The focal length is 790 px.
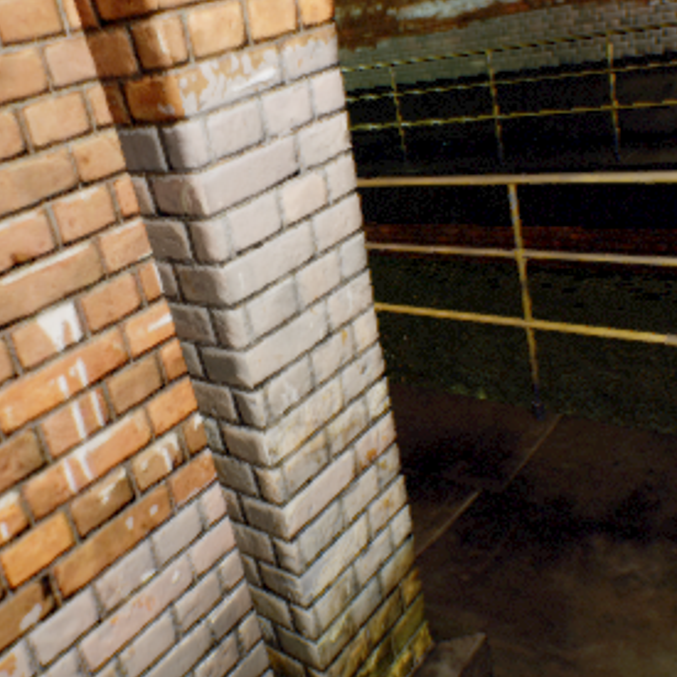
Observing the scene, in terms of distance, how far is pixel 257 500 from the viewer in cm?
175

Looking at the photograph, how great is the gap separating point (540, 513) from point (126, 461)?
7.65 feet

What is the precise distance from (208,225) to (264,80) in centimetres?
31

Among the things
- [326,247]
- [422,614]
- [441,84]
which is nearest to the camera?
[326,247]

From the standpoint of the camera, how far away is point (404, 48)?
455 inches

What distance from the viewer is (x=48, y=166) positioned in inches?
53.1

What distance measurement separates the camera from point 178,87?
4.28 feet

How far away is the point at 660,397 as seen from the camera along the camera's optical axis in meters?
9.34

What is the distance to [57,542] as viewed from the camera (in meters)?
1.48

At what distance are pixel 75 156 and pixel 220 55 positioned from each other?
328 mm

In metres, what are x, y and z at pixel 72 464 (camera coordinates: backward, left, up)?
(-1.48, 0.52, -0.24)

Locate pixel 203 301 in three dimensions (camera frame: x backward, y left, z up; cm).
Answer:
(-155, 28, 8)

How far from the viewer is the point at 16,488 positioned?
4.56ft

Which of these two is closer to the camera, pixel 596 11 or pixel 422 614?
pixel 422 614

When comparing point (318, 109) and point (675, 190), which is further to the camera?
point (675, 190)

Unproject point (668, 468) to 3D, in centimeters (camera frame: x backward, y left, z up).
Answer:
(-383, -143, -55)

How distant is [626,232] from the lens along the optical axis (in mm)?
8673

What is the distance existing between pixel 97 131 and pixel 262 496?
843 millimetres

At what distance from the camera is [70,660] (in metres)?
1.54

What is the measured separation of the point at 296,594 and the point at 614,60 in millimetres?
9738

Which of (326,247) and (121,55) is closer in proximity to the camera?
(121,55)

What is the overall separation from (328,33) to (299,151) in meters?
0.26

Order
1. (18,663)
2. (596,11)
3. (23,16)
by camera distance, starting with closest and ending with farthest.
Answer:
1. (23,16)
2. (18,663)
3. (596,11)
